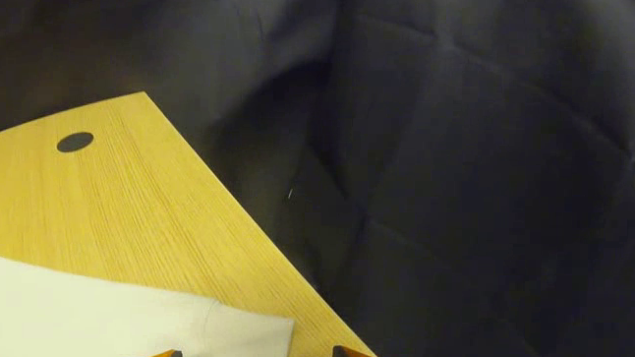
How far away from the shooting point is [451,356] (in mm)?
387

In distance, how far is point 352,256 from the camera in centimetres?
52.1

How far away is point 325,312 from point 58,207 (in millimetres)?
239

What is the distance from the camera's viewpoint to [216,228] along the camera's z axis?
0.221 metres

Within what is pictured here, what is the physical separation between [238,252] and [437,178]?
0.302m

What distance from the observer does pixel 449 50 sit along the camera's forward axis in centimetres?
35.3

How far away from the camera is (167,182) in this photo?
25.5 centimetres

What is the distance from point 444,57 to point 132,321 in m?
0.446

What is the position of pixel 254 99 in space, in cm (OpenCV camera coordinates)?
(-12.4, -18.6, 62.0)

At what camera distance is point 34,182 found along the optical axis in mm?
218

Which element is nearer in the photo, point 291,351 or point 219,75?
point 291,351

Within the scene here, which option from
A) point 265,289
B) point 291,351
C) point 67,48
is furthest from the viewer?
point 67,48

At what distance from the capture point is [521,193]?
1.099ft

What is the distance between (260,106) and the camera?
63.5 cm

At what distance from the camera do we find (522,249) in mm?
337

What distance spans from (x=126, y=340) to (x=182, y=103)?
1.743ft

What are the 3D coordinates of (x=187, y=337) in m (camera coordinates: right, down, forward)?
(-0.069, 0.099, 0.140)

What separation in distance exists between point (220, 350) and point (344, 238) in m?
0.410

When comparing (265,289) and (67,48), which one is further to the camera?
(67,48)

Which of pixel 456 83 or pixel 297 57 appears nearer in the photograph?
pixel 456 83

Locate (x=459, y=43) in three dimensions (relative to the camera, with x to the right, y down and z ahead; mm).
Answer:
(189, -197, 341)

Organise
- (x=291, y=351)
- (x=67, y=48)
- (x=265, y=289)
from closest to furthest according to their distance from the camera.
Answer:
(x=291, y=351)
(x=265, y=289)
(x=67, y=48)

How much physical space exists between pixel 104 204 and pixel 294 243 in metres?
0.463
